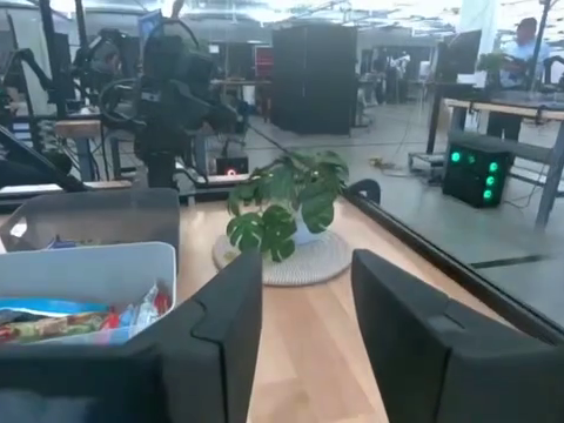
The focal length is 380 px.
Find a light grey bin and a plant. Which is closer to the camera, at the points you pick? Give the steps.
Light grey bin: at (107, 275), depth ≈ 38.3 cm
Plant: at (290, 187), depth ≈ 50.4 cm
Compare the depths: 38.3 < 50.4
Closer: light grey bin
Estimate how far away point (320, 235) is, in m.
0.562
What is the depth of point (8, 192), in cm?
71.2
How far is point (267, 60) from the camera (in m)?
4.557
